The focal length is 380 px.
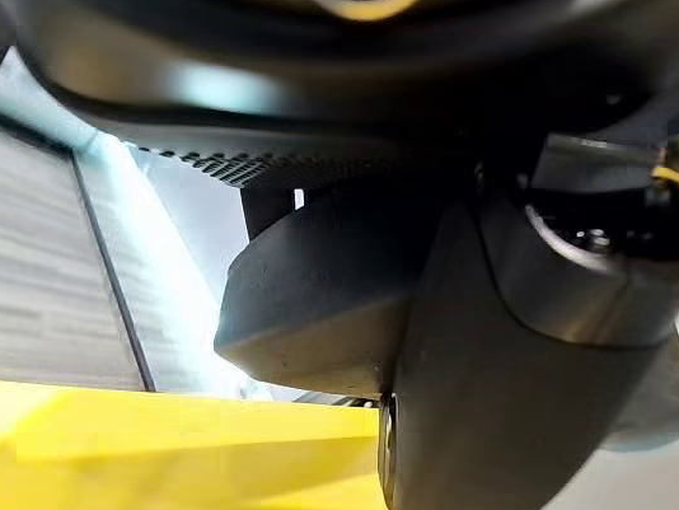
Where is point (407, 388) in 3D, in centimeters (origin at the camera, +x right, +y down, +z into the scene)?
(1.3, 2.7, 7.5)

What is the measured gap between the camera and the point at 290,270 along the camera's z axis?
0.10 metres

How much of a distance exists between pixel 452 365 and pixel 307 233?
48mm

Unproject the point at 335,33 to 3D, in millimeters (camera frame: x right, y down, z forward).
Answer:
(-1, -26, 46)

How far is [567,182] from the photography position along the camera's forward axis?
0.05m

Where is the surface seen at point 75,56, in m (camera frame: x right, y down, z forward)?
(-0.032, -0.024, 0.050)

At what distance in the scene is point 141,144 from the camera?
6.2 cm

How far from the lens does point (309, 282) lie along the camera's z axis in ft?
0.29

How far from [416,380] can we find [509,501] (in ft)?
0.09

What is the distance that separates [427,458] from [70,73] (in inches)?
3.35

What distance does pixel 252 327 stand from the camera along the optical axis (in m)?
0.10

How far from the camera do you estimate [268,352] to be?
3.79 inches

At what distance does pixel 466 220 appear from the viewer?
2.24 inches

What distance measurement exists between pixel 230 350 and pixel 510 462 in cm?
7.1

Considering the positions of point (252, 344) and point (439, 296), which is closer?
point (439, 296)

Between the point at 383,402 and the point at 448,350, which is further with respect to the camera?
the point at 383,402

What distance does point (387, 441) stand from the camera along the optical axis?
90 millimetres

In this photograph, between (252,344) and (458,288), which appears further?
(252,344)

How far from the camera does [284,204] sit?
4.54 inches

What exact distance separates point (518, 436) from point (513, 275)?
3.0 centimetres

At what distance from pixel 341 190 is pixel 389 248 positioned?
0.02 metres
